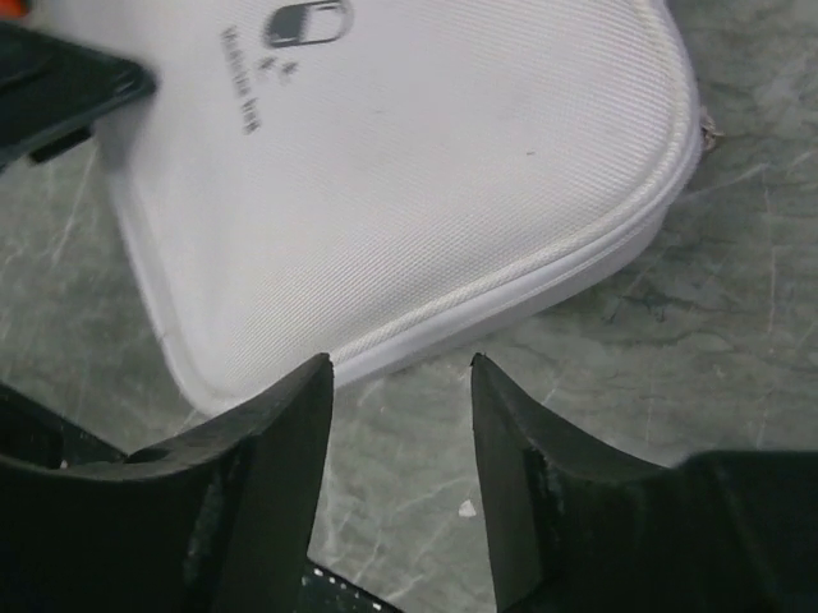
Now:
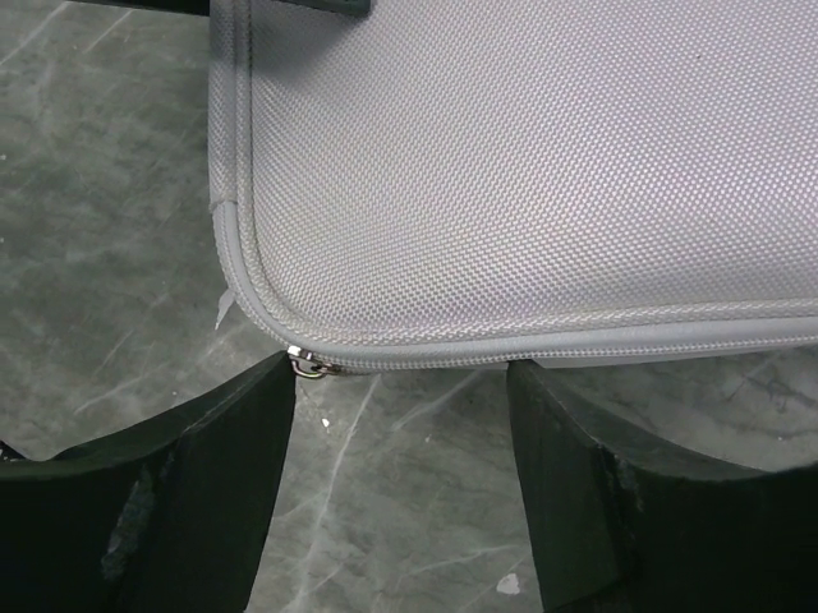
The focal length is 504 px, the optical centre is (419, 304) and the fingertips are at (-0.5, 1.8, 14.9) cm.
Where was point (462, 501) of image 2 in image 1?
[418, 451]
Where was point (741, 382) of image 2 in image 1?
[619, 302]
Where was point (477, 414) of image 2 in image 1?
[412, 382]
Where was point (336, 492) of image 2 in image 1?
[334, 459]
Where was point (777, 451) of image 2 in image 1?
[665, 357]
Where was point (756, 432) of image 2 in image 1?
[641, 345]
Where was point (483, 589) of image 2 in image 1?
[449, 514]
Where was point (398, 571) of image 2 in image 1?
[388, 510]
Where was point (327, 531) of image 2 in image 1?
[335, 489]
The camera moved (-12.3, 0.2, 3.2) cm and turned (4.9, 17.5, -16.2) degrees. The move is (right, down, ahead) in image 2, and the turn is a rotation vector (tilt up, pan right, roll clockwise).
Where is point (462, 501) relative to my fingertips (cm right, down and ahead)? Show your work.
Same point in image 1: (418, 451)
Lens distortion: small
With the camera's turn undone = (418, 451) rotated by (-4.9, -17.5, 16.2) degrees = (206, 480)
Disparity in x = 206 − 462 = -256 px
Pixels from centre = 206 − 419 = -213 px
Depth = (focal length × move right − pixels from centre × move ahead) ÷ disparity = (504 × (-12.3) − (-213) × 3.2) ÷ (-256) = (-6199.2 − (-681.6)) ÷ (-256) = -5517.6 ÷ (-256) = 21.6 cm
Right of the camera = (x − centre x) × depth ÷ focal length = (462 − 419) × 21.6 ÷ 504 = 1.8 cm
Down from the camera = (y − centre y) × depth ÷ focal length = (501 − 304) × 21.6 ÷ 504 = 8.4 cm
Offset = (right, down, depth) − fingertips = (1.8, 8.4, 21.6) − (-0.5, 1.8, 14.9) = (2.3, 6.6, 6.7) cm
Between the fingers? no
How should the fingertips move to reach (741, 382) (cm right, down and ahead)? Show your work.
Same point in image 1: (619, 302)
Lens distortion: small
With the camera's turn undone = (619, 302) rotated by (-4.9, -17.5, 16.2) degrees = (445, 375)
Disparity in x = 445 − 741 = -296 px
Pixels from centre = 445 − 419 = 26 px
Depth = (focal length × move right − pixels from centre × move ahead) ÷ disparity = (504 × (-12.3) − 26 × 3.2) ÷ (-296) = (-6199.2 − 83.2) ÷ (-296) = -6282.4 ÷ (-296) = 21.2 cm
Right of the camera ≈ 13.8 cm
Down from the camera ≈ 3.3 cm
Offset = (right, down, depth) − fingertips = (13.8, 3.3, 21.2) − (-0.5, 1.8, 14.9) = (14.3, 1.5, 6.3) cm
Between the fingers? no
